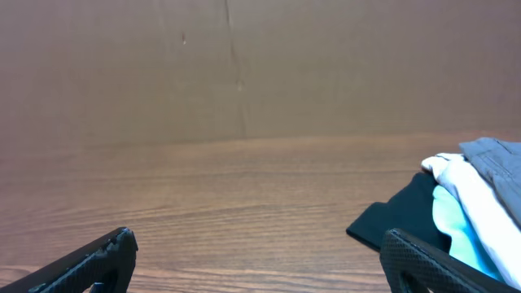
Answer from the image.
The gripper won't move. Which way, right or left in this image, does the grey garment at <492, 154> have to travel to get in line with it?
left
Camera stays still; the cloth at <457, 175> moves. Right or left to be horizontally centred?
left
